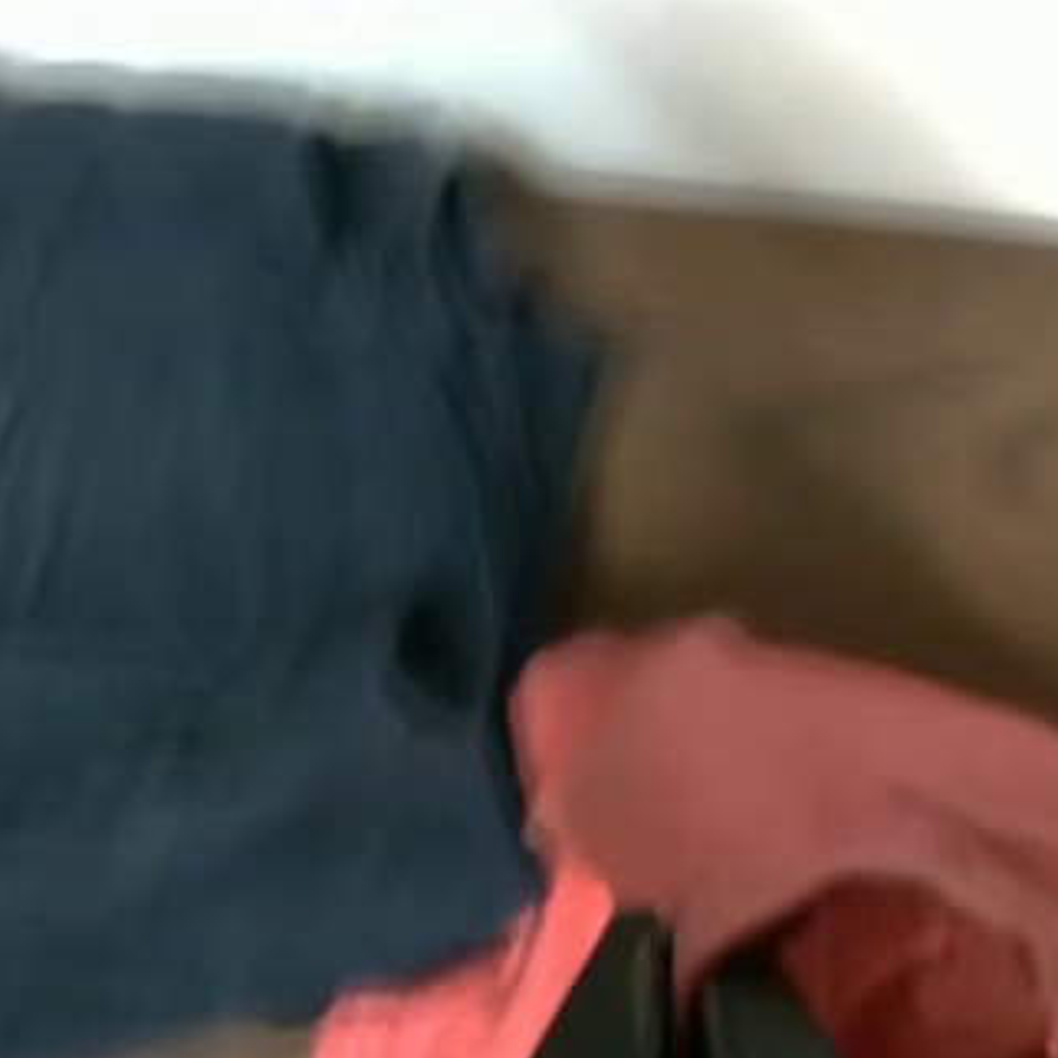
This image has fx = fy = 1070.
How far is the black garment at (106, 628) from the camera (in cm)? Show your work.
Real size ≈ 23.2 cm
Edges: (106, 110), (106, 1049)
Size in the image = 1049 - 110 = 939 px
Depth = focal length * real size / size in the image = 1070 * 23.2 / 939 = 26.4 cm
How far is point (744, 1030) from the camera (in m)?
0.068
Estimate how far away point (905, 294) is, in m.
0.406
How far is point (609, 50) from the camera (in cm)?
36.4
